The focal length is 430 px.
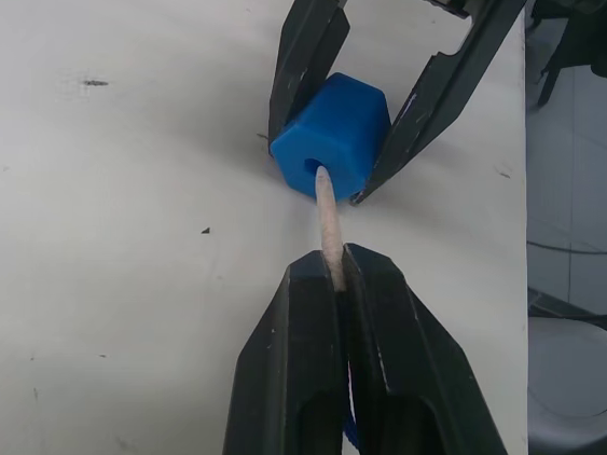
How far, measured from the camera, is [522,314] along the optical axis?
0.14m

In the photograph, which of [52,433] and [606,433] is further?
[606,433]

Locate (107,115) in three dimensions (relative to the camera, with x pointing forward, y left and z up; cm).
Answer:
(14.9, 7.0, 4.0)

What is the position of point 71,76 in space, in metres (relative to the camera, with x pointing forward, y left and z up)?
(0.157, 0.088, 0.058)

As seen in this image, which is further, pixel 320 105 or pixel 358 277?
pixel 320 105

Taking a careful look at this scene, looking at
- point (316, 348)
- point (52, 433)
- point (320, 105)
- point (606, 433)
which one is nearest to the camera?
point (316, 348)

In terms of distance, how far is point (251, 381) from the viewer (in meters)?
0.06

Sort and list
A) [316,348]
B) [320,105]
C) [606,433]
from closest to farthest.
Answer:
[316,348] → [320,105] → [606,433]

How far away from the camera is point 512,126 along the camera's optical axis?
19.7 cm

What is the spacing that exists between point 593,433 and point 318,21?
28.8 centimetres

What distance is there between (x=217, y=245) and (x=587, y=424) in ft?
0.88

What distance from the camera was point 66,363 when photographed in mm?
105

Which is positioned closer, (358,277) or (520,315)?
(358,277)

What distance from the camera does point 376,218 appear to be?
150mm

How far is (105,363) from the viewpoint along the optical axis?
107 mm

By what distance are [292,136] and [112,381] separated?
83 millimetres

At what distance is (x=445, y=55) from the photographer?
0.12 metres

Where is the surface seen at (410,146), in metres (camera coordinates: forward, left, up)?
(0.127, -0.032, 0.024)

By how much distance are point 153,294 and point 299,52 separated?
0.278 ft

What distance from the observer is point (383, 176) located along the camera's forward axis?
0.13 metres

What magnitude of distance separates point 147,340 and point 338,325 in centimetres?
6.7

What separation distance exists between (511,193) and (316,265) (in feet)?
0.41

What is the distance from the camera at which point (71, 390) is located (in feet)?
0.34
